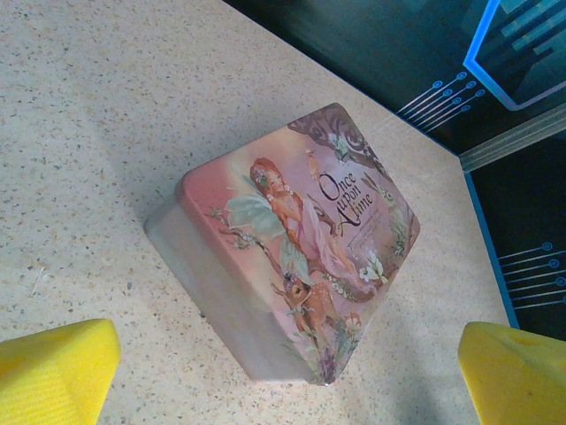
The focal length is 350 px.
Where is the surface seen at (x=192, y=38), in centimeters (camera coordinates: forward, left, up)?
(40.8, 10.8, 20.7)

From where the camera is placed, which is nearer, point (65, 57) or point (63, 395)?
point (63, 395)

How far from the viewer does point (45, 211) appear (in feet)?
0.806

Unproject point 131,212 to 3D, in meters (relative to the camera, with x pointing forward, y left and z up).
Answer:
(0.284, 0.126, 0.000)

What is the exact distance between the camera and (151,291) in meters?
0.270

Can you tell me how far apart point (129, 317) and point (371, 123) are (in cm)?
51.1

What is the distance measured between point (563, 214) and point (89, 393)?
875mm

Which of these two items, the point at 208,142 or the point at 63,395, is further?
the point at 208,142

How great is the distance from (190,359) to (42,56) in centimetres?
28.0

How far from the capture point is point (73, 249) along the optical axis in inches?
9.76

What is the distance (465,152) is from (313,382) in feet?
2.636

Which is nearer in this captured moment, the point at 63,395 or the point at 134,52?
the point at 63,395

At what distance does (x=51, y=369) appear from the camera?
0.225 feet

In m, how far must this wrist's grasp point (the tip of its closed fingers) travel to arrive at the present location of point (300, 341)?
0.151

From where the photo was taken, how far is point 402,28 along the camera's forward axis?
0.553 metres

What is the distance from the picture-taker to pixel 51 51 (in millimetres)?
293

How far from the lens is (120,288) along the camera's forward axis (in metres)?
0.258

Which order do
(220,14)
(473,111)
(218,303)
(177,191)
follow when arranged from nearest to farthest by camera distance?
(177,191) < (218,303) < (220,14) < (473,111)

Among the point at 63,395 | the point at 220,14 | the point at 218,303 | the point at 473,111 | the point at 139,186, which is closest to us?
the point at 63,395

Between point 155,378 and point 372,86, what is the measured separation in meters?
0.608

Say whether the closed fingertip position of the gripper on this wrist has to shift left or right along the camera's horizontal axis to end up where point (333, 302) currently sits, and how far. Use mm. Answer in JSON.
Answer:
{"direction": "right", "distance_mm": 39}

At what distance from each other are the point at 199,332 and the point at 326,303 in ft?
0.353

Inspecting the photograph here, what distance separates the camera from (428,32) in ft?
1.838

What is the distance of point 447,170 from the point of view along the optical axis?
758mm

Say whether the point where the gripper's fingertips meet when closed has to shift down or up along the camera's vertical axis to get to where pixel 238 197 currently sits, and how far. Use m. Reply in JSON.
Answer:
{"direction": "up", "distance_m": 0.044}

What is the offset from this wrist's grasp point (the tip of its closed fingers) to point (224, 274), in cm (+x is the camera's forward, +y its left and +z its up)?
(14.7, 4.2, -0.9)

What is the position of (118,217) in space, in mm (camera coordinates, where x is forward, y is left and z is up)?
(276, 133, -4)
